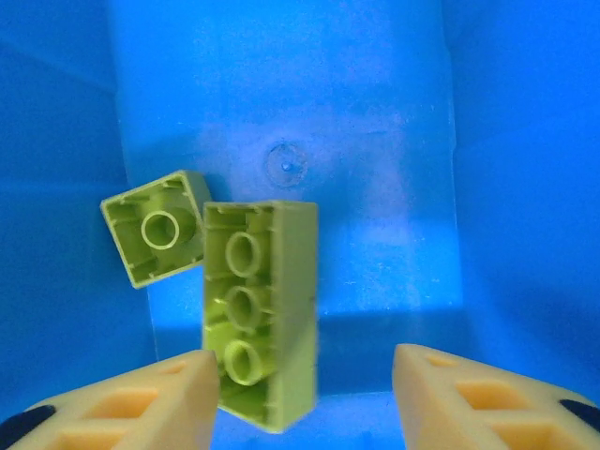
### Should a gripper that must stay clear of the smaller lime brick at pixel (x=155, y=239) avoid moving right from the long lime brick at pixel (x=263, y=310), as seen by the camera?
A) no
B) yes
A

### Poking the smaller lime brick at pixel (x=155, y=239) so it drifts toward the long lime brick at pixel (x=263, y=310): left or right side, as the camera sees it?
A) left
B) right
A

